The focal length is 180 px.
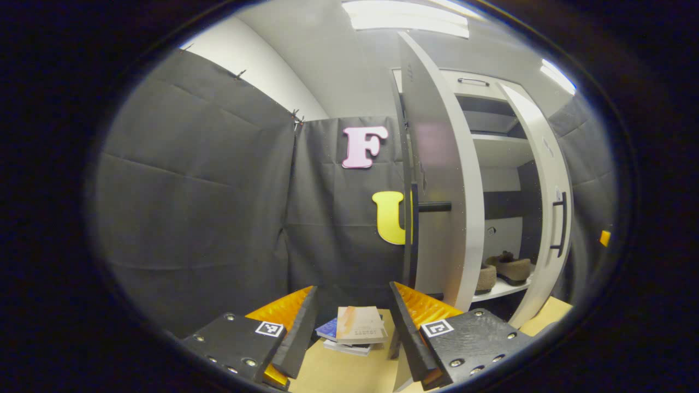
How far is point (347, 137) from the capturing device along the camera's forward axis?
1030mm

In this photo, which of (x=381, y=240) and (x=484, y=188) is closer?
(x=484, y=188)

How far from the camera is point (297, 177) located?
103.4 centimetres

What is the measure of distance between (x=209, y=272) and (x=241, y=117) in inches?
36.59

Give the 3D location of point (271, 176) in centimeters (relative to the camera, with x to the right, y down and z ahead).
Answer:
(-46.4, -15.4, 95.1)

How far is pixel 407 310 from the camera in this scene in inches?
3.60

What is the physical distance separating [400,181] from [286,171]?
68.9 centimetres

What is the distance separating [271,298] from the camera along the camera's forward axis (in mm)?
832

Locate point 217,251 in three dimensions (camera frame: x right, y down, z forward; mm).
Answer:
(-633, 285, 627)

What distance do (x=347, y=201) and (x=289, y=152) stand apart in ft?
1.738

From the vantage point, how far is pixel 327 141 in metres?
1.048

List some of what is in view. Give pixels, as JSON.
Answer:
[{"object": "low white shelf", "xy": [505, 287]}]

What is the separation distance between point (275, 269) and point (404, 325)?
3.457ft

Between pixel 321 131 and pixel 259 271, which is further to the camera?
pixel 321 131

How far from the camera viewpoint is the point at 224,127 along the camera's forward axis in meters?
0.656

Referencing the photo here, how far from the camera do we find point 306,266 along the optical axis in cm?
93.8

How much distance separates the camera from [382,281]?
2.795ft

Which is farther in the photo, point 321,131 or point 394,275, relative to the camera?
point 321,131
